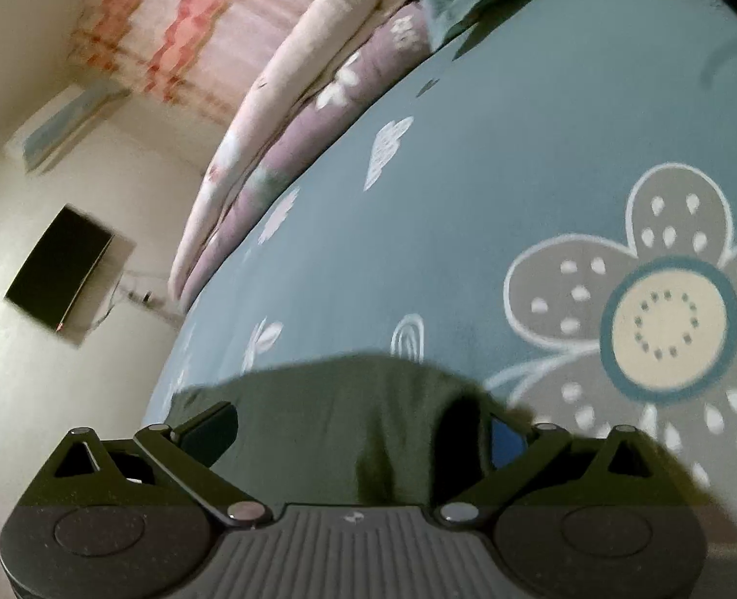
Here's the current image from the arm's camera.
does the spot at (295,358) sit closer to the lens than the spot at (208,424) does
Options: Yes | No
No
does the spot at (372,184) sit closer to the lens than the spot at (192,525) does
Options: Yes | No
No
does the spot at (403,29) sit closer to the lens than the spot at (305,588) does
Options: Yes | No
No
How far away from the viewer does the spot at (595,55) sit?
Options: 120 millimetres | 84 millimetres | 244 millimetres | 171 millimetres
171 millimetres
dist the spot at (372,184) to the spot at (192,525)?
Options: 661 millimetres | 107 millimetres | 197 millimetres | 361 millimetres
361 millimetres
